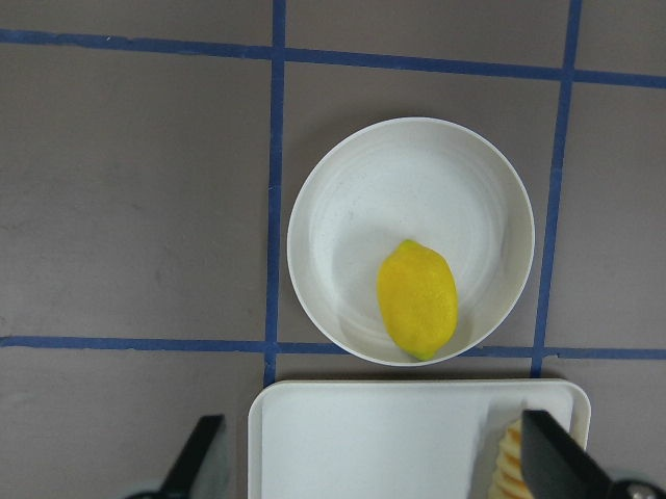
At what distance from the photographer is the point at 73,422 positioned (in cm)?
41.2

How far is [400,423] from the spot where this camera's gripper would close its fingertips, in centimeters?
29.2

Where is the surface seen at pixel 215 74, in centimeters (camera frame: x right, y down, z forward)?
(-9.2, -13.5, 37.3)

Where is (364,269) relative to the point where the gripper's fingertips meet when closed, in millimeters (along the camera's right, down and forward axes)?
(13, -41, 245)

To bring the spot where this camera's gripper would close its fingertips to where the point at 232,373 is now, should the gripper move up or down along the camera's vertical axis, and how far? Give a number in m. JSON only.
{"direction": "down", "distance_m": 0.049}

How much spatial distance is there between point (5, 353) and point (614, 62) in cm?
55.5

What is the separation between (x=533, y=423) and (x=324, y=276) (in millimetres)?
273

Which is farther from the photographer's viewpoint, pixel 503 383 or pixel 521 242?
pixel 503 383

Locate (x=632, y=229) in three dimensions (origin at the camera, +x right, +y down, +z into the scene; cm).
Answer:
(25.8, -1.8, 41.9)

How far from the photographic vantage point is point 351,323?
1.333 feet

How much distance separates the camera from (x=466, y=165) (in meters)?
0.392

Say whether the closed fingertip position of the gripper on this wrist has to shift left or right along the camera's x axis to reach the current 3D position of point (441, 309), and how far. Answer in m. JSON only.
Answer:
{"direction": "right", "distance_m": 0.066}

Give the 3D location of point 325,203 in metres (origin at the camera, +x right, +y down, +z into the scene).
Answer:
(-0.008, -0.037, 0.390)

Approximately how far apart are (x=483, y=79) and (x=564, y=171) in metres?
0.104

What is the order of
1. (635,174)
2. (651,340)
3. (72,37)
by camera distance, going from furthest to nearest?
(651,340), (635,174), (72,37)

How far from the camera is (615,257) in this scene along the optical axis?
16.63 inches

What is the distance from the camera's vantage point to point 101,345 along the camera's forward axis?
1.320ft

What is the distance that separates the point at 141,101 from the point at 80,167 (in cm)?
7.1

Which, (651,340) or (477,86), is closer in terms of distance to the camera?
(477,86)

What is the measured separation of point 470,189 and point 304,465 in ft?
0.921

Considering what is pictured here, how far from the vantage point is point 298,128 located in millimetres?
384

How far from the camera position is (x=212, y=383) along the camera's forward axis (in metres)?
0.415

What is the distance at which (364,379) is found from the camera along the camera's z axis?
1.396 ft

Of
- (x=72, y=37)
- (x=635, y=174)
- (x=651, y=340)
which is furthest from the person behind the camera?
(x=651, y=340)

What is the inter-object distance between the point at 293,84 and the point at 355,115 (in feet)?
0.176

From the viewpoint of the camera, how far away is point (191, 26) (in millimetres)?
366

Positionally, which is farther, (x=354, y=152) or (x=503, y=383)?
(x=503, y=383)
